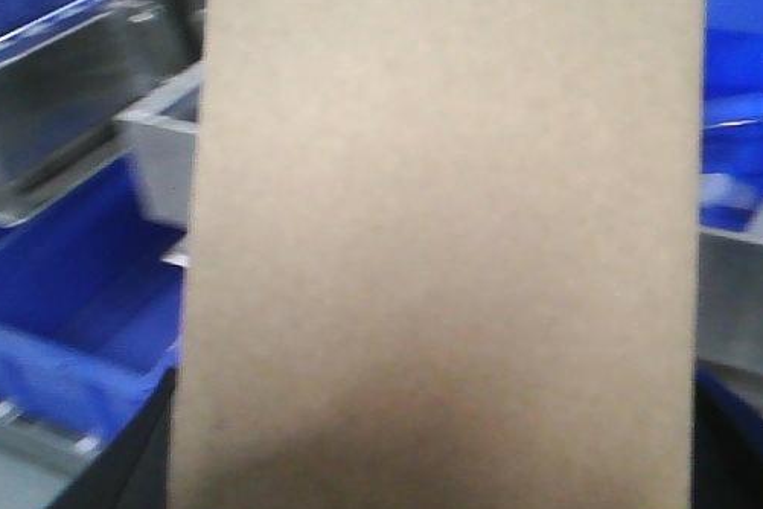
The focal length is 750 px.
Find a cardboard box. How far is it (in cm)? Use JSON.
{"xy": [442, 220], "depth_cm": 7.9}
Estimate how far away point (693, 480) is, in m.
0.09
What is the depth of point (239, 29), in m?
0.08
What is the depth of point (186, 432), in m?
0.08
